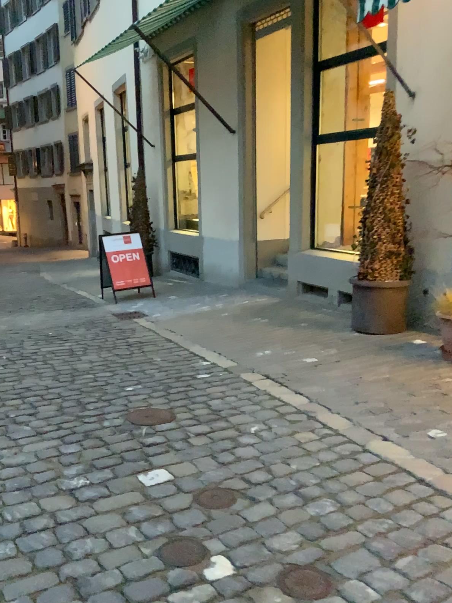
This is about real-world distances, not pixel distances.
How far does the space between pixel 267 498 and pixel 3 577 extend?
115cm

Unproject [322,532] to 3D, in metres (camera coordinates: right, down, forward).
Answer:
(0.39, 0.94, 2.45)

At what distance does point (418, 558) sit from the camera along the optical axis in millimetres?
2263

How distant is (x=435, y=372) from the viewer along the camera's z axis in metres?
4.38

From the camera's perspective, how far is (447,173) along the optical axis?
4504 millimetres

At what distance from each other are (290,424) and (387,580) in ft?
5.00

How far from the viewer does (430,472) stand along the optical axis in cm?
292

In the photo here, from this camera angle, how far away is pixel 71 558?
2269 mm

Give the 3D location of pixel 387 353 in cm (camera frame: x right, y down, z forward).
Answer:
(133, 42, 496)

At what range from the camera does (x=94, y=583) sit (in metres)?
2.11

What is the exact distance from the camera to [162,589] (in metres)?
2.09

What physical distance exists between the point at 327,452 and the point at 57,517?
142 cm

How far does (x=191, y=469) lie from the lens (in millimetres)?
3031

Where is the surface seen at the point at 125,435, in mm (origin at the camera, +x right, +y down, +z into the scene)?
(-576, 769, 3453)

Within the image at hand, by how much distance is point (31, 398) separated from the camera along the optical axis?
4.09m
